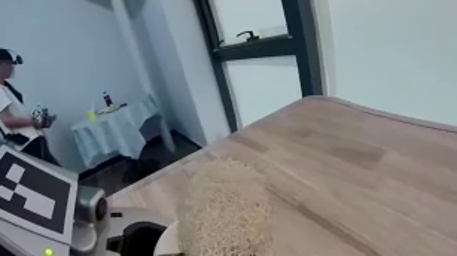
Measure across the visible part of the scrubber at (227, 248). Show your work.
Physical span ≈ 4.0 cm
Opposite edges: (180, 248), (264, 248)
Span in pixels = 264 - 180 = 84 px
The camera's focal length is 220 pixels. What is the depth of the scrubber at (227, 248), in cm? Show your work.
Depth = focal length · physical span / span in pixels = 220 · 4.0 / 84 = 10.5 cm
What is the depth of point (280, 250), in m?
0.27
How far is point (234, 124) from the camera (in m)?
1.89
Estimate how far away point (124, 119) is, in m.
1.62
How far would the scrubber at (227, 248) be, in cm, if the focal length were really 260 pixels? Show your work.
Depth = focal length · physical span / span in pixels = 260 · 4.0 / 84 = 12.4 cm
